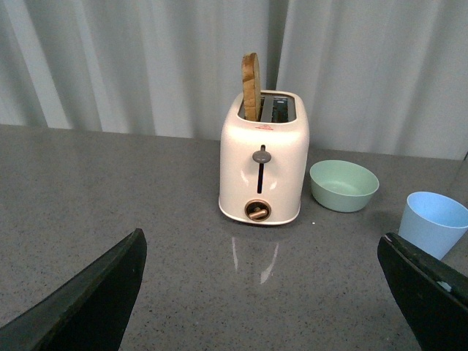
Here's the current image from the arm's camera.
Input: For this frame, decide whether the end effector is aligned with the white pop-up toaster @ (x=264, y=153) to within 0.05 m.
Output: no
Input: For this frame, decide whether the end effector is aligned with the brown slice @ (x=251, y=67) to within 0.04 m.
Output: yes
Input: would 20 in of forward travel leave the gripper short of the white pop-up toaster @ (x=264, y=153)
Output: no
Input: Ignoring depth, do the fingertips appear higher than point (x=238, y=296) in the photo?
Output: yes
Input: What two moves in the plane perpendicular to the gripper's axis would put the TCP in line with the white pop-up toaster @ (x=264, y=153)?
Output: 3.0 cm right, 8.7 cm down
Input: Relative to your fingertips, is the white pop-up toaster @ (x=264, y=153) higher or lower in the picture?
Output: higher
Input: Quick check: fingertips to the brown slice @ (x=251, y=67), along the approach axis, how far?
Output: 36.0 cm
